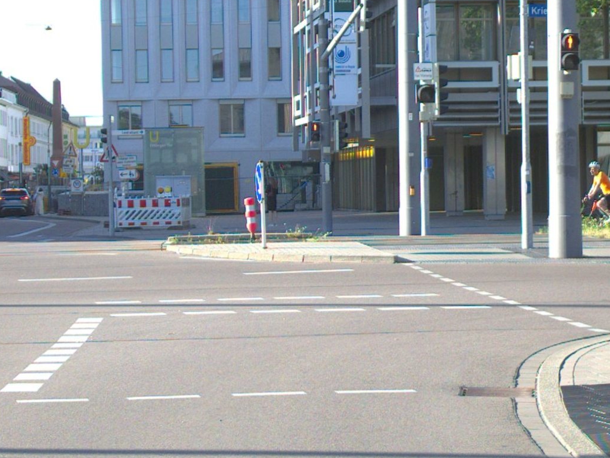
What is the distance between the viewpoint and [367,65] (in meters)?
66.8

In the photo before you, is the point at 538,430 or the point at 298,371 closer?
the point at 538,430

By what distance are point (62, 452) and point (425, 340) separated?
7283 mm

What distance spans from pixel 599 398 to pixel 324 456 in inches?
126

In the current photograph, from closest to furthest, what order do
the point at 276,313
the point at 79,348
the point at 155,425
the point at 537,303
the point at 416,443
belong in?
the point at 416,443
the point at 155,425
the point at 79,348
the point at 276,313
the point at 537,303

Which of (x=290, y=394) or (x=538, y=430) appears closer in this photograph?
(x=538, y=430)

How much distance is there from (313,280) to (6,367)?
10345 millimetres

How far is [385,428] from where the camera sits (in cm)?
1188

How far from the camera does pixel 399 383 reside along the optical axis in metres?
14.2

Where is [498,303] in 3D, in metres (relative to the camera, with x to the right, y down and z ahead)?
(2.10, 0.80, 22.04)

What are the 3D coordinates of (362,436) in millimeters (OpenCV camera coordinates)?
(327, 1163, 11485)

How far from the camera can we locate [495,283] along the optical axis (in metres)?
25.0

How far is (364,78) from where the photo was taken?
6680 cm

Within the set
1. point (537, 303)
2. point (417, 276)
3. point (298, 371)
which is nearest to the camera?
point (298, 371)

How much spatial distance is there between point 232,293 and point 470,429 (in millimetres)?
12060

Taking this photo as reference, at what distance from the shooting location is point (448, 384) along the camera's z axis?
554 inches

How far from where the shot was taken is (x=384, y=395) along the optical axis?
44.0 feet

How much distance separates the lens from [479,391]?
13764 mm

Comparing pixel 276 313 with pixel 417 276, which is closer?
pixel 276 313

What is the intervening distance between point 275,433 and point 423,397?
198 cm

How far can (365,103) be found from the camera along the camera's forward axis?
6687cm

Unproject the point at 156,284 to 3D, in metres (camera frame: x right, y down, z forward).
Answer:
(-1.83, 0.68, 25.03)

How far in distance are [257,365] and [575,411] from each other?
3.54 m
